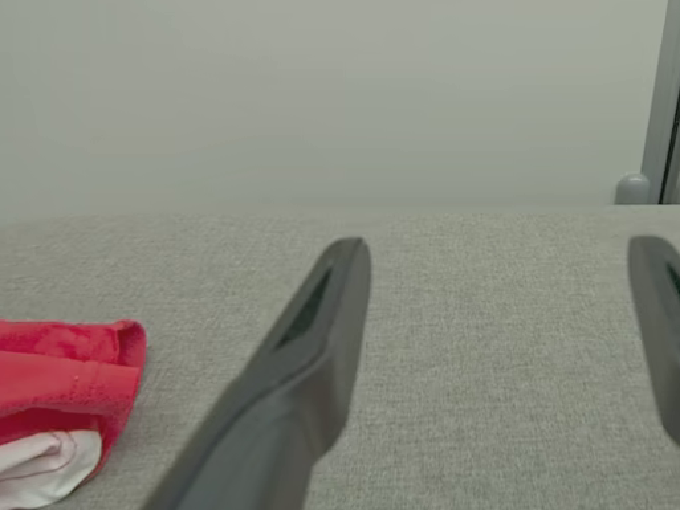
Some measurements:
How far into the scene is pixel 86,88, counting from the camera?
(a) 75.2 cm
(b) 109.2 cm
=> a
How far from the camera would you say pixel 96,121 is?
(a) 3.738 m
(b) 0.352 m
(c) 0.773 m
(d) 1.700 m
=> c
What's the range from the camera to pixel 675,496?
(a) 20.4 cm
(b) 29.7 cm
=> a
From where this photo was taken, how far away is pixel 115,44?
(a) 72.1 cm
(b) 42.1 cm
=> a
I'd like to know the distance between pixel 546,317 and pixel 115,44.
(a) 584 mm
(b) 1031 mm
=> a
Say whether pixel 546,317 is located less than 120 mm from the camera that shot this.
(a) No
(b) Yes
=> a
